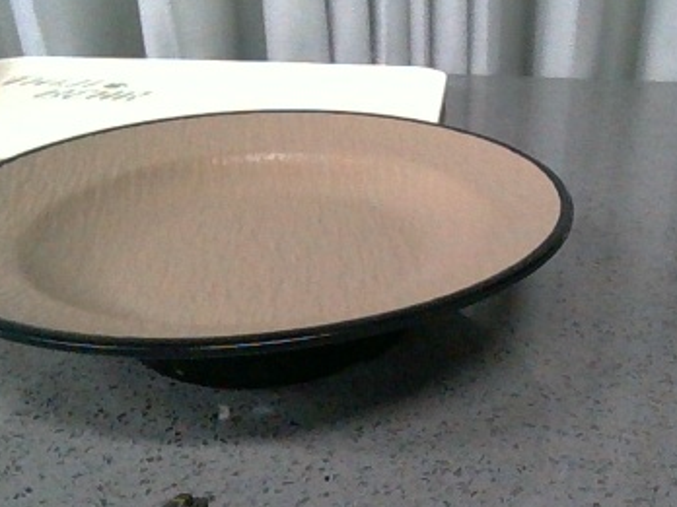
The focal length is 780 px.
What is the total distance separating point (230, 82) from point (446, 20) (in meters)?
0.20

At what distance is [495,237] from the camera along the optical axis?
0.26m

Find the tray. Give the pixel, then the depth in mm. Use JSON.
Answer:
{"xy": [113, 101], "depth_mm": 652}

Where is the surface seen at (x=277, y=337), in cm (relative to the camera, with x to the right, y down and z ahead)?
(-1.4, 2.0, 18.9)

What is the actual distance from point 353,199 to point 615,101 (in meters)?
0.36

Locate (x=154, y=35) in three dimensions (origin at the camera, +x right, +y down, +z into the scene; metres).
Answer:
(-0.161, -0.192, 0.747)

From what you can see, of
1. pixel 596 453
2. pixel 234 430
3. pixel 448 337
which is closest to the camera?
pixel 596 453

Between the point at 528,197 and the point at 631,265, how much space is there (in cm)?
8.3

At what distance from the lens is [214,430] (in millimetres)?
239

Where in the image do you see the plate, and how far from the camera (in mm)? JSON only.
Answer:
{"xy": [234, 220], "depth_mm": 335}

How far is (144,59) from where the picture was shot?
2.499 ft

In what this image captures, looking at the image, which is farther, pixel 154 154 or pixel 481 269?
pixel 154 154

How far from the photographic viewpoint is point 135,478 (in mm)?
220

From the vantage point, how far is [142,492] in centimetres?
21.4

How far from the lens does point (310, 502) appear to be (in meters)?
0.20

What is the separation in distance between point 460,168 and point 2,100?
0.47 m

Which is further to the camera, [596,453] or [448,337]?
[448,337]

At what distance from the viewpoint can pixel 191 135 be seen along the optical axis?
36.4cm

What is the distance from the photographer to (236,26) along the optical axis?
2.520 ft
